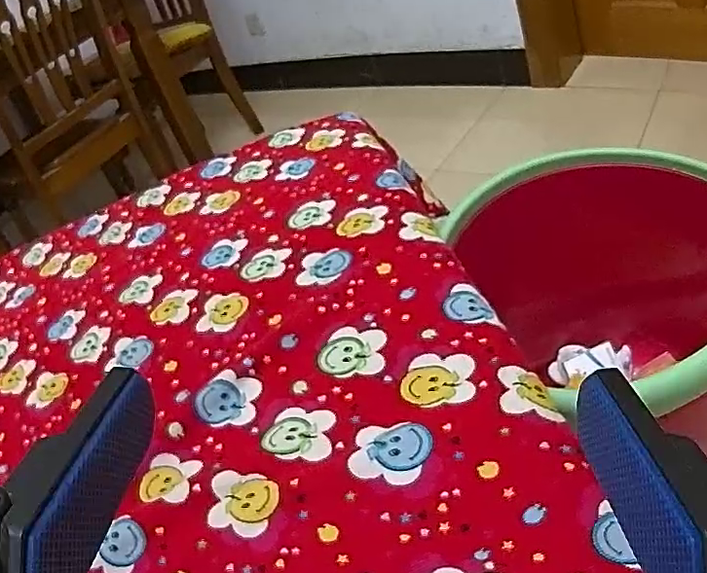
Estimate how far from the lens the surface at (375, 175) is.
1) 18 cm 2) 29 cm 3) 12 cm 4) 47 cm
4)
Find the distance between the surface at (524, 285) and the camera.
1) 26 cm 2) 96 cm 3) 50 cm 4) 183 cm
3)
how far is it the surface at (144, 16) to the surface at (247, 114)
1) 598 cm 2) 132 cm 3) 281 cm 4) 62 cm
4)
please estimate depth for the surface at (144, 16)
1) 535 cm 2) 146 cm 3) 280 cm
2)
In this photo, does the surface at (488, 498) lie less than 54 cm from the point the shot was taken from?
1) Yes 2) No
1)
